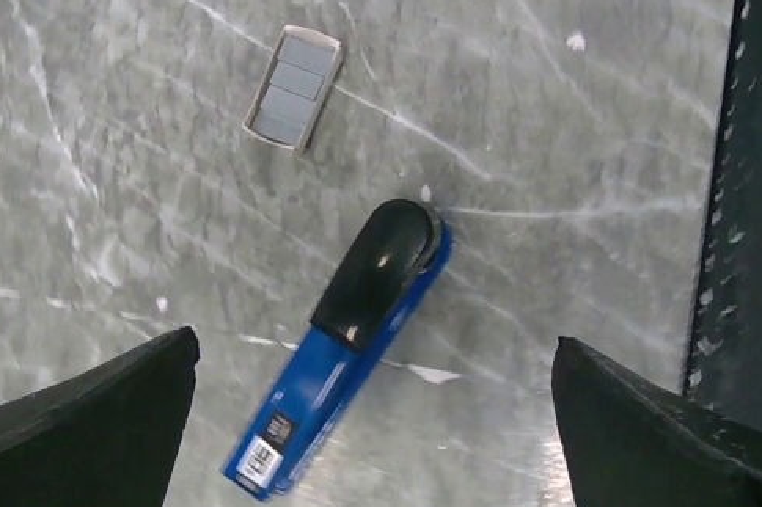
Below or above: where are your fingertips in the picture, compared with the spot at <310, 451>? In the picture, the fingertips are above the spot at <310, 451>.
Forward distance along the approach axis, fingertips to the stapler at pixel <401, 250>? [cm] 8.3 centimetres or so.
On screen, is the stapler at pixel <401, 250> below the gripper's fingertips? No.
